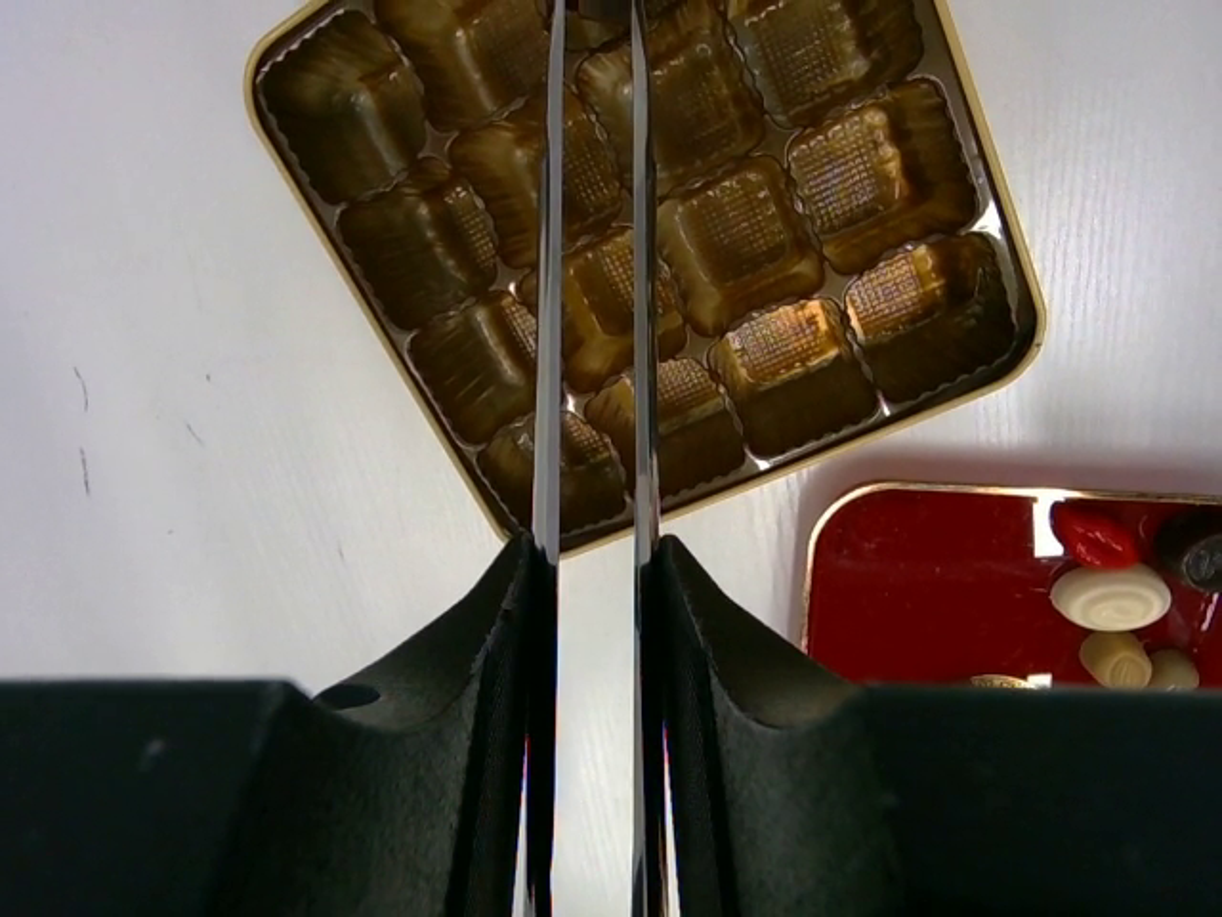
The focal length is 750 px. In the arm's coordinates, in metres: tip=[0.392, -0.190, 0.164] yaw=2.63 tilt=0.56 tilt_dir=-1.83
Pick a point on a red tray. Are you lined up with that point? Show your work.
Red tray: pixel (930, 577)
Where the gripper would land: (657, 383)
Error right in the picture ≈ 0.111 m
Error up in the picture ≈ -0.075 m
Picture right, in the arm's axes = (cos(yaw), sin(yaw)) = (cos(2.63), sin(2.63)) = (-0.872, 0.490)
Picture up, in the arm's axes = (-sin(yaw), cos(yaw)) = (-0.490, -0.872)
Move = error right * picture right + error up * picture up = 0.111 * (-0.872, 0.490) + (-0.075) * (-0.490, -0.872) = (-0.060, 0.120) m
Target = tip + move = (0.392, -0.190) + (-0.060, 0.120) = (0.332, -0.070) m
Length of the move = sqrt((-0.060)^2 + 0.120^2) = 0.134 m
Lined up (within 0.02 m)? 0.134 >= 0.02, so no
